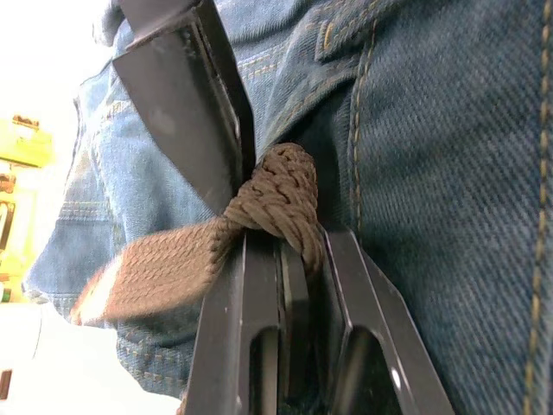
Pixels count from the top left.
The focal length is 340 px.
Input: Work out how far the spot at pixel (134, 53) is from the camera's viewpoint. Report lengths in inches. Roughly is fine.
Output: 3
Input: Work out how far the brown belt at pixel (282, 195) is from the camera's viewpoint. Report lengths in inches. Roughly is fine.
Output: 3
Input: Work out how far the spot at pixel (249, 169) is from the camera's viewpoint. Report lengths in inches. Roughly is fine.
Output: 3
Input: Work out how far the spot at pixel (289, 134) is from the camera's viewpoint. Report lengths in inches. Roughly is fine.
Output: 4
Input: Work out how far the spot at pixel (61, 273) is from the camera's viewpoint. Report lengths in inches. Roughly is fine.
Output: 8
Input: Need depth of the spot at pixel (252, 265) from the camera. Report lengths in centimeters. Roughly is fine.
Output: 6
